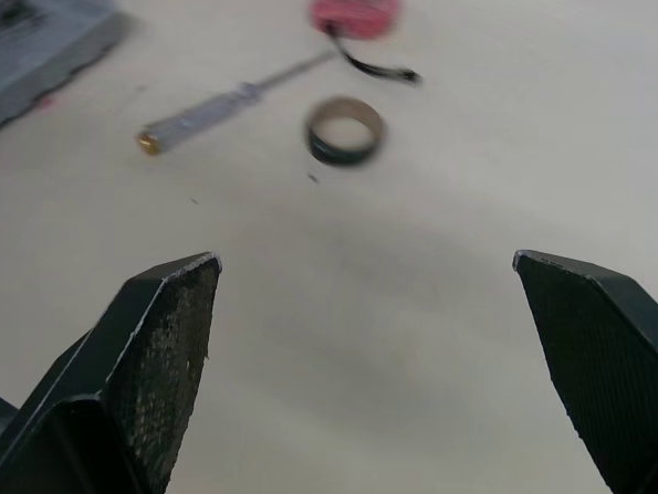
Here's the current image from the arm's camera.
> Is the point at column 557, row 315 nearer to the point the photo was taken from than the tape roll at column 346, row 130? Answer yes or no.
Yes.
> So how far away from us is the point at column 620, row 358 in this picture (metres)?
Estimated at 0.067 m.
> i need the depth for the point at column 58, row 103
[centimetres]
Looks like 22.9 cm.
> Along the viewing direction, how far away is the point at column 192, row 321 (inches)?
It's roughly 3.3 in from the lens.
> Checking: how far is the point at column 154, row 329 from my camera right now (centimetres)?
Close to 6.7 cm.
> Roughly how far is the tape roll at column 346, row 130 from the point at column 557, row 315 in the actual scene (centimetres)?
About 18.2 cm, straight-line.
